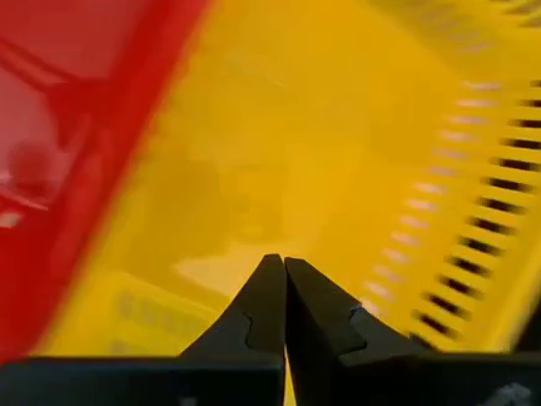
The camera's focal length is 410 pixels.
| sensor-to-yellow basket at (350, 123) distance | 168 mm |
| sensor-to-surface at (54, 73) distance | 129 mm |
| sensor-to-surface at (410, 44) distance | 172 mm |
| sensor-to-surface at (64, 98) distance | 131 mm |
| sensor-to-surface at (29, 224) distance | 132 mm |
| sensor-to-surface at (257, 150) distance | 157 mm |
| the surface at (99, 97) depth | 134 mm |
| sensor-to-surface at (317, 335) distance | 71 mm |
